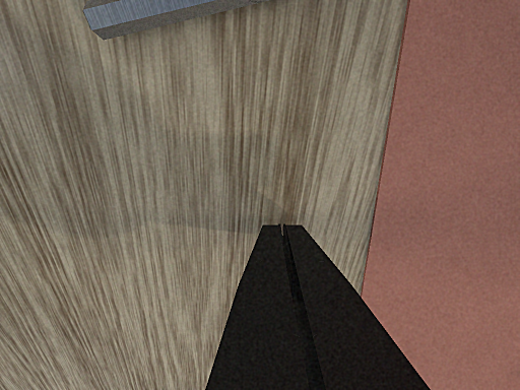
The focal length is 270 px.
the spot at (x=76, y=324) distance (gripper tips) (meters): 0.125
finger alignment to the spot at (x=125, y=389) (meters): 0.099 left / 0.134 down
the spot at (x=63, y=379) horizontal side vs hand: left
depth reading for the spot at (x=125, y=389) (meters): 0.179
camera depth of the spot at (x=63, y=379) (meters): 0.171
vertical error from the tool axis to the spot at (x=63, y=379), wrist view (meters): 0.120 down
